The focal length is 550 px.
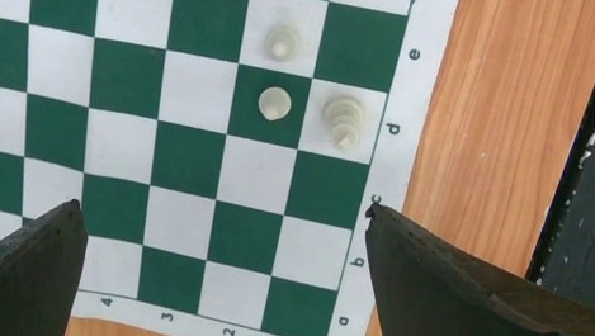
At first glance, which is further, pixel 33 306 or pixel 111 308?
pixel 111 308

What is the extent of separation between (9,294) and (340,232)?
21.7 cm

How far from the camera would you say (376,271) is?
144 mm

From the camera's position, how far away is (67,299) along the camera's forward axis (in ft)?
0.418

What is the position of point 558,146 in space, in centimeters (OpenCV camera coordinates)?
(12.3, -1.1, 27.6)

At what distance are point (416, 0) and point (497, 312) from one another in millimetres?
199

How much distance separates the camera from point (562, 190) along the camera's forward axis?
0.287 m

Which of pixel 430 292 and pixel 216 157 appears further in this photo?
pixel 216 157

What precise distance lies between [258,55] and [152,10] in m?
0.056

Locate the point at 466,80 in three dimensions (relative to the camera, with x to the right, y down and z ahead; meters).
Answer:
(0.078, -0.041, 0.268)

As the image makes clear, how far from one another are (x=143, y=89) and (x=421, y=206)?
154mm

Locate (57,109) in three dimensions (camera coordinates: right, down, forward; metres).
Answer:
(-0.128, -0.031, 0.280)

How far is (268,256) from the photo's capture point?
0.302 metres

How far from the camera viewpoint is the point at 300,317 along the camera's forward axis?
0.313 metres

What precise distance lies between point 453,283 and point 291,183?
0.193 m

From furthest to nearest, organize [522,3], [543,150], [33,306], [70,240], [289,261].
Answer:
[289,261], [543,150], [522,3], [70,240], [33,306]

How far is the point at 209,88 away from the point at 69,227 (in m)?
0.157

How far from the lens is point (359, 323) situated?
1.025 ft

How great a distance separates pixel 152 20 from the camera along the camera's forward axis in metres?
0.263

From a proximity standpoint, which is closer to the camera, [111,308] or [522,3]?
[522,3]

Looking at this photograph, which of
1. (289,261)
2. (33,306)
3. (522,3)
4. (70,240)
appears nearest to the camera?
(33,306)

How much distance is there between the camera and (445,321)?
0.100m

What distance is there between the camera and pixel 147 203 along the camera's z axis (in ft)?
0.969
